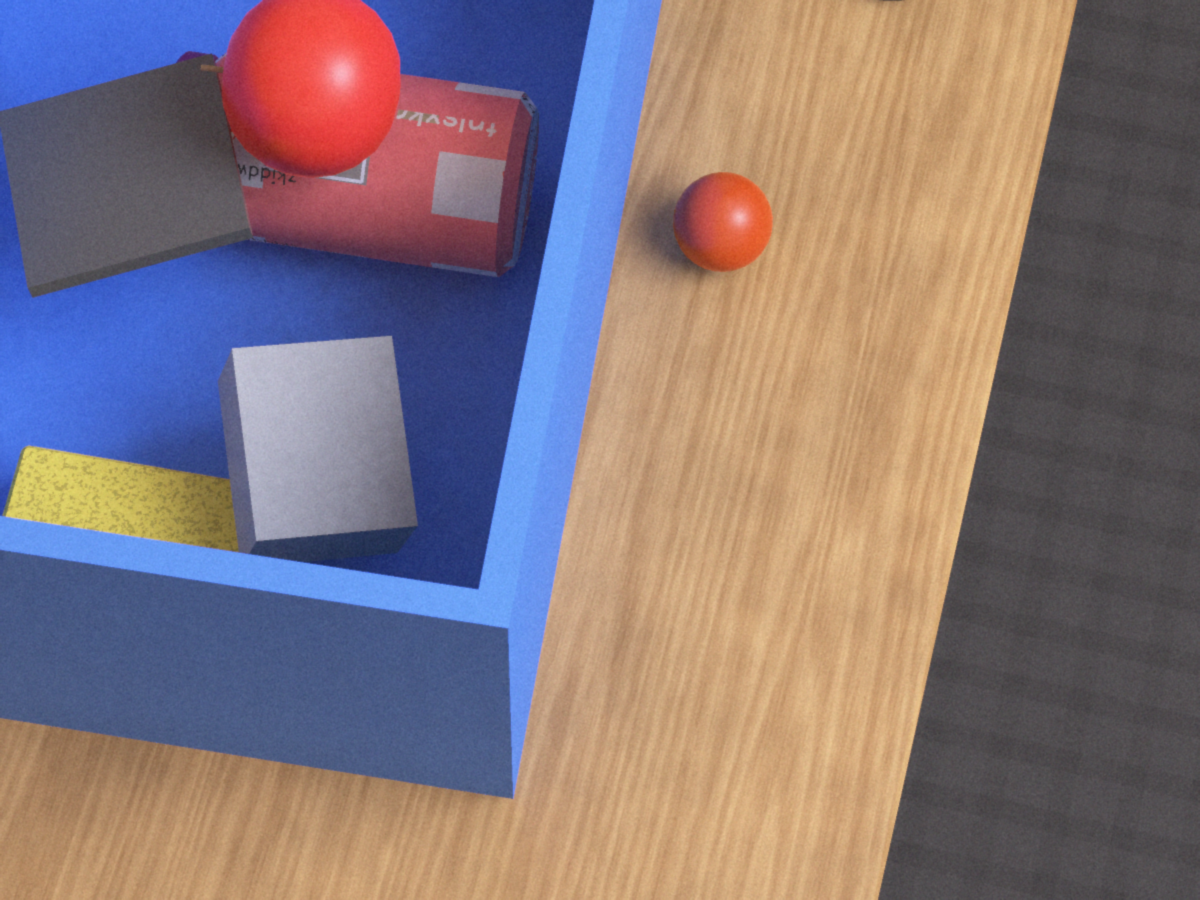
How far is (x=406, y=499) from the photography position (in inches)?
53.72

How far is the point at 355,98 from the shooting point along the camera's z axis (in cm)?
137.0

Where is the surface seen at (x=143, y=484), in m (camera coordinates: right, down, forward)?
(-0.185, 0.014, 1.407)

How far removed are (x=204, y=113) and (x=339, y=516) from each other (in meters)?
0.189

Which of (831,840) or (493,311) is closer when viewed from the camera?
(831,840)

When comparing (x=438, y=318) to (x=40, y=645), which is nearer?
(x=40, y=645)

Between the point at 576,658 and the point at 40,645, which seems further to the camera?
the point at 576,658

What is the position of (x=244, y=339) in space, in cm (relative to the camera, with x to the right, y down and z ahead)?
(-15.2, -4.7, 148.0)

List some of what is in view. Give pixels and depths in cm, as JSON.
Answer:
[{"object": "block", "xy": [317, 450], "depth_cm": 136.1}, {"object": "tile", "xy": [123, 176], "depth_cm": 141.7}]

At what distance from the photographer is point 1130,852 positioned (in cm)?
232.2

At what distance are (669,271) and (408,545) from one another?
172mm

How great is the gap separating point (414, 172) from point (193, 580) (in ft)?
0.841

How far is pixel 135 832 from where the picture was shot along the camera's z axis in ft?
4.535

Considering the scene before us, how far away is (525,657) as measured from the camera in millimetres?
1342

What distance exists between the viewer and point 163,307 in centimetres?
148.6

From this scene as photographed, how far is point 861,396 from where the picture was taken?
1.474 meters

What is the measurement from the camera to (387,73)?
4.536 feet

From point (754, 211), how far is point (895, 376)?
93 millimetres
